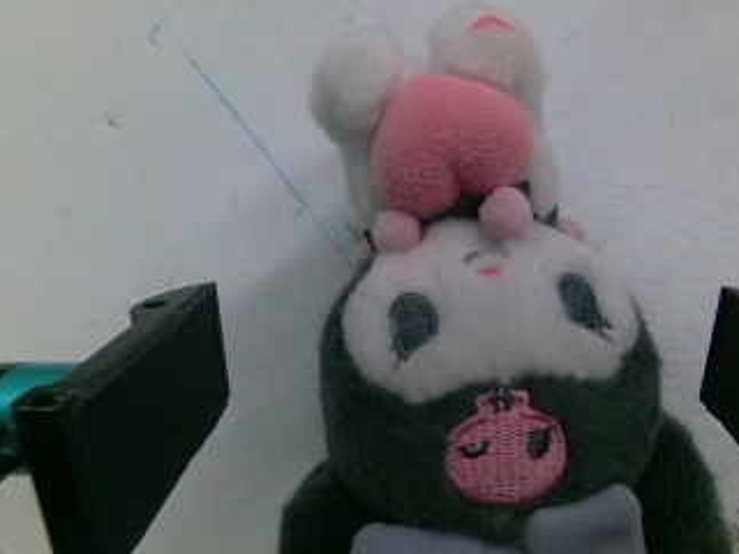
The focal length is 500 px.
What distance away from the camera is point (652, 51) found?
5.49 inches

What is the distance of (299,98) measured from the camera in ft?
0.523

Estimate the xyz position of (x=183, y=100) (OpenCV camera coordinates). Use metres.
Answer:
(-0.060, -0.057, 0.168)

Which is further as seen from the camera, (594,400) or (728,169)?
(728,169)

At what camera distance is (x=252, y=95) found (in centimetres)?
16.3

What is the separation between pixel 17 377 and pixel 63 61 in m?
0.147

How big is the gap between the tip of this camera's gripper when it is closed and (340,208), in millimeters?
53

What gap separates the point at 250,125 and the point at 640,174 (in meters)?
0.117

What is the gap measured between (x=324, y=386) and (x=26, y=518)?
0.100 m

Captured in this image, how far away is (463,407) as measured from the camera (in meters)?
0.076

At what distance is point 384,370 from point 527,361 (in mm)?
23

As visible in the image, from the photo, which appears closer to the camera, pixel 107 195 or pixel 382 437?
pixel 382 437

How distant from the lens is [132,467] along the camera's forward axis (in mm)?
66

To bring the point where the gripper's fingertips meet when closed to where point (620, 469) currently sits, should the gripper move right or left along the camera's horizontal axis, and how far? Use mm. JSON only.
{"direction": "right", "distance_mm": 20}

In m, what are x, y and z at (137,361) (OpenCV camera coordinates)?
(-0.030, 0.011, 0.069)

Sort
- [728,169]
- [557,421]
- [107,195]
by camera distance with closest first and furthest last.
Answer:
[557,421] < [728,169] < [107,195]

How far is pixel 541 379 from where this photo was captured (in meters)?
0.076

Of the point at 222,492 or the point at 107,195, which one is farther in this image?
the point at 107,195

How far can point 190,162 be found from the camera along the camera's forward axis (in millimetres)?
162

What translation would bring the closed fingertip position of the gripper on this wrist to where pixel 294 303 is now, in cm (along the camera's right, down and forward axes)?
(-4.0, 0.0, 3.2)

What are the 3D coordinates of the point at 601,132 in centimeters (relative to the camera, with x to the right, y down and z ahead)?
(6.6, -4.1, 13.7)

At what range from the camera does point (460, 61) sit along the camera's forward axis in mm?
91

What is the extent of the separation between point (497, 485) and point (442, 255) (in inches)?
1.51

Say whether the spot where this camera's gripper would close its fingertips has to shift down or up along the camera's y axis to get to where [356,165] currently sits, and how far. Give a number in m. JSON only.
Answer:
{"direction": "up", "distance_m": 0.030}

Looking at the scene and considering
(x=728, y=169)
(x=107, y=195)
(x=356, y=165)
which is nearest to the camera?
(x=356, y=165)

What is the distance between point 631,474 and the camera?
78 mm

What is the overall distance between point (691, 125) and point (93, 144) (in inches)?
7.22
